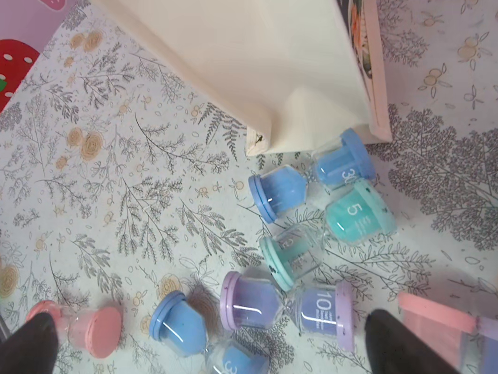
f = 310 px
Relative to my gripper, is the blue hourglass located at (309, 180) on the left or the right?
right
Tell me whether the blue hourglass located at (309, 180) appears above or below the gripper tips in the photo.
above
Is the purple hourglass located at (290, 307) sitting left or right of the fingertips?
right
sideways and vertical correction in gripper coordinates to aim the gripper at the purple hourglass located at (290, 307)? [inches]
right 2.6, down 5.3
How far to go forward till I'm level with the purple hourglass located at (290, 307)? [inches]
4.6
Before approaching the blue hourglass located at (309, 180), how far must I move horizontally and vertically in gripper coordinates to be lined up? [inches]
right 3.5, down 2.3
